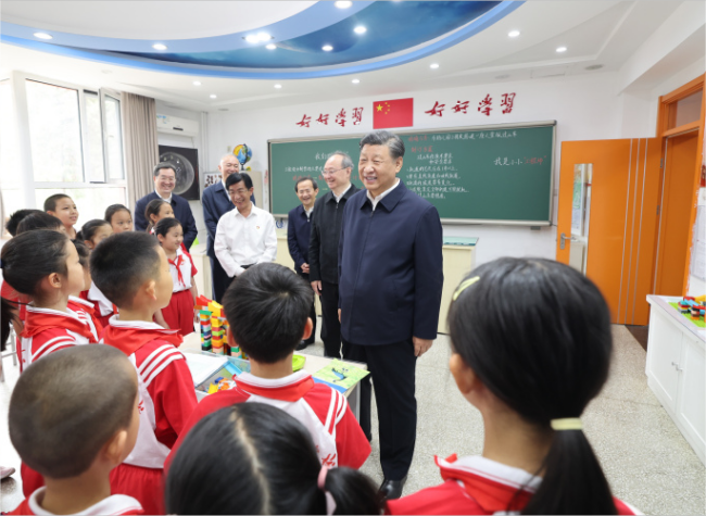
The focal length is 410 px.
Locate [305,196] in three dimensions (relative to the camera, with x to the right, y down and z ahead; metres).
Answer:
(-0.36, -0.47, 3.13)

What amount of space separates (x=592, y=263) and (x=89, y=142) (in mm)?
5515

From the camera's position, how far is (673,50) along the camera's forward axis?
93.6 inches

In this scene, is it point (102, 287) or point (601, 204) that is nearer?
point (102, 287)

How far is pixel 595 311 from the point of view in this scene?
0.50 m

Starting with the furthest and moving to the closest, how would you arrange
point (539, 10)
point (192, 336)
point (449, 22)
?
point (449, 22) → point (539, 10) → point (192, 336)

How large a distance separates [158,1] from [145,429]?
8.34 feet

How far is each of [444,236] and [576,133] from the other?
1642mm

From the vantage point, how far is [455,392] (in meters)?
2.70

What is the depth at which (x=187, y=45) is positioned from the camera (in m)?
3.11

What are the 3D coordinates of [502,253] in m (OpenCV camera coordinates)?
(1.62, -0.05, 4.47)

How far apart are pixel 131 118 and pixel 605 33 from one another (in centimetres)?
469

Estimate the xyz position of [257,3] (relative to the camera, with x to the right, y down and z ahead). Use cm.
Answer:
(-58, -155, 251)

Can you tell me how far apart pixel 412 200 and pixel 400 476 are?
117 centimetres

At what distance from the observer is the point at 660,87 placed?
3.27m

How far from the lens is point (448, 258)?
3691 mm

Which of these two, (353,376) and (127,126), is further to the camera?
(127,126)

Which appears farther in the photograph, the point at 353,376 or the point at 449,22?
the point at 449,22

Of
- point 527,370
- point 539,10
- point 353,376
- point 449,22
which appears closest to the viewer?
point 527,370

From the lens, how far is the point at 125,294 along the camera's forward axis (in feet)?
3.86

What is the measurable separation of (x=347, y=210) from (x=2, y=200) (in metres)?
4.00

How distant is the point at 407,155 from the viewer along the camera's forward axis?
187 inches

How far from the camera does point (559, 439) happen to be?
0.46m
